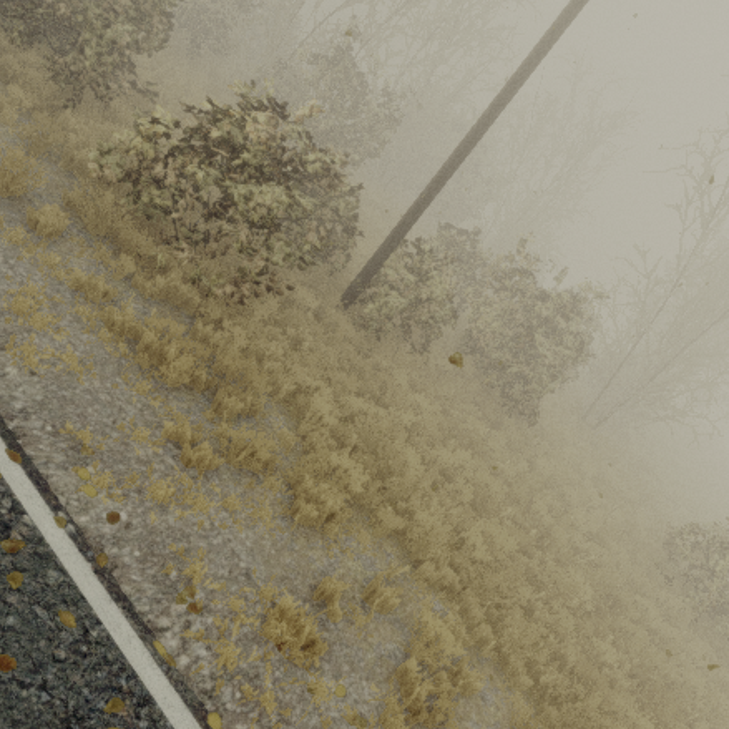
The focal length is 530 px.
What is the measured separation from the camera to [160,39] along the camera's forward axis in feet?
37.6

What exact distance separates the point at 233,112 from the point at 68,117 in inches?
174

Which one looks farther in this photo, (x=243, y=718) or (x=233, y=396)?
(x=233, y=396)

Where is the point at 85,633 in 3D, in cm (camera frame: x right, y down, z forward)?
(-199, 195, 387)

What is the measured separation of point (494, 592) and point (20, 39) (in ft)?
40.4

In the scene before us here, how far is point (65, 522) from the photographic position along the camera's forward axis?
4464mm

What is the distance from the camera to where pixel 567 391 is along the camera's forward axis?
1997 centimetres

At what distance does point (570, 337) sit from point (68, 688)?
1207 centimetres

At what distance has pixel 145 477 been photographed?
5459mm

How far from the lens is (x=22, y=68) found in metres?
10.1

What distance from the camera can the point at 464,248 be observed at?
52.5 ft

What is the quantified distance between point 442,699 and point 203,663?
2.40 meters

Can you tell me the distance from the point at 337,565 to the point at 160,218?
637 cm

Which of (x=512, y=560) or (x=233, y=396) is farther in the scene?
(x=512, y=560)

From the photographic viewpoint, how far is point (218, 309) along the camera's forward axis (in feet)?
26.7

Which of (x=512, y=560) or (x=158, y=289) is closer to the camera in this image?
(x=158, y=289)

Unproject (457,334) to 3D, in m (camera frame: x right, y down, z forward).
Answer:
(2.81, -0.82, 15.58)

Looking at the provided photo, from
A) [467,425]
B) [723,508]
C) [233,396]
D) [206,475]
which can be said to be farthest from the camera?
[723,508]

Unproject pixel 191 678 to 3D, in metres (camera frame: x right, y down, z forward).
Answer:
(-1.35, 2.49, 4.14)

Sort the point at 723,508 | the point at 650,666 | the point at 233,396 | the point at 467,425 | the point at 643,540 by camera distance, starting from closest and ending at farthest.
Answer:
the point at 233,396, the point at 650,666, the point at 467,425, the point at 643,540, the point at 723,508

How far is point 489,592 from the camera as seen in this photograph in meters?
7.17

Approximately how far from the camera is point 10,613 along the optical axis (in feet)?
12.1

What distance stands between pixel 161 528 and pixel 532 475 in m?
8.41
